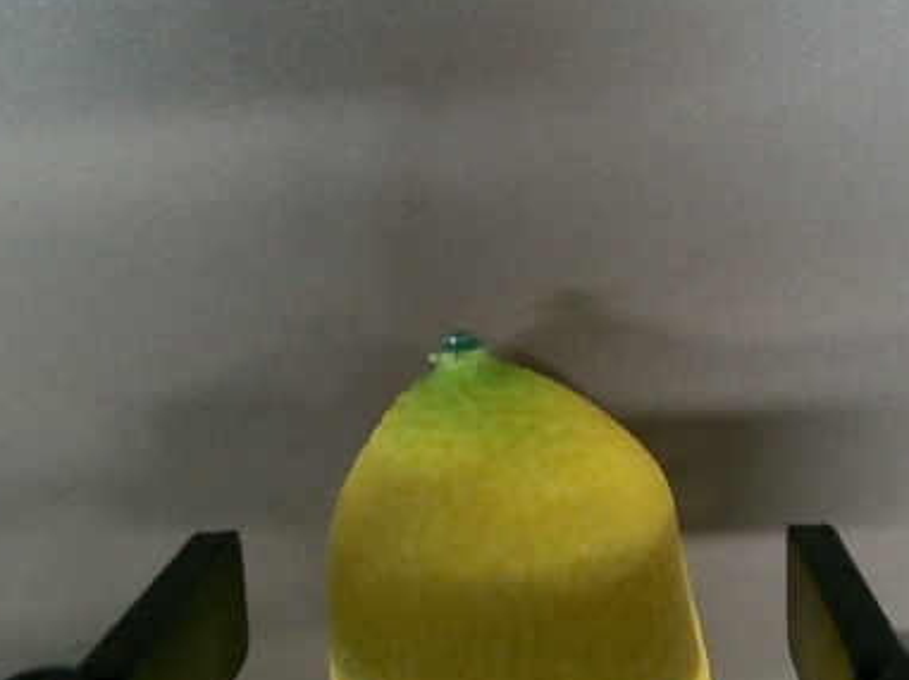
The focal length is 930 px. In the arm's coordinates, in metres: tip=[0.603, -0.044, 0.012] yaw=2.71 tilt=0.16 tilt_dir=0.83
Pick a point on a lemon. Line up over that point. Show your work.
Lemon: pixel (516, 628)
Where the gripper would land: (517, 540)
Error right in the image ~ 0.004 m
Error up in the image ~ 0.012 m, after correcting for the viewing angle (in raw pixels, the point is below the landing spot)
Image right, in the arm's axes = (cos(yaw), sin(yaw)) = (cos(2.71), sin(2.71)) = (-0.908, 0.418)
Image up, in the arm's axes = (-sin(yaw), cos(yaw)) = (-0.418, -0.908)
Move = error right * image right + error up * image up = 0.004 * (-0.908, 0.418) + 0.012 * (-0.418, -0.908) = (-0.009, -0.009) m
Goal = tip + move = (0.603, -0.044) + (-0.009, -0.009) = (0.594, -0.053) m
Length of the move = sqrt((-0.009)**2 + (-0.009)**2) = 0.013 m
Lined up before the move (within 0.02 m)? 0.013 < 0.02, so yes
